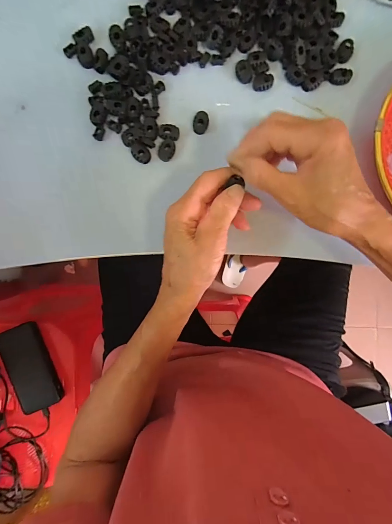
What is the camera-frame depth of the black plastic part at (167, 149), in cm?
29.7
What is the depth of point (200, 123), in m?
0.298
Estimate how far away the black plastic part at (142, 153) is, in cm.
29.7
